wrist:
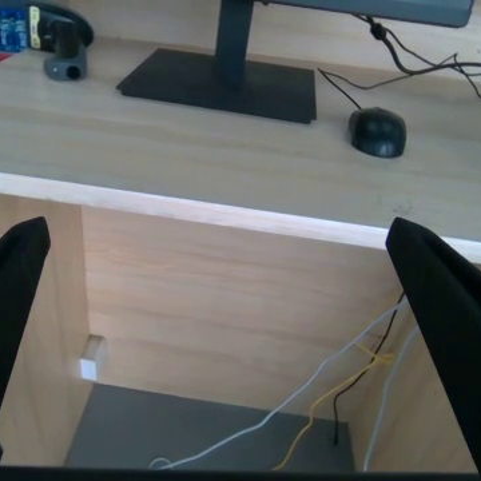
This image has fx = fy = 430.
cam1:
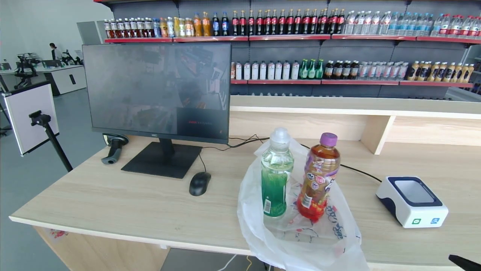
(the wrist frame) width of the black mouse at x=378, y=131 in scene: 5 centimeters
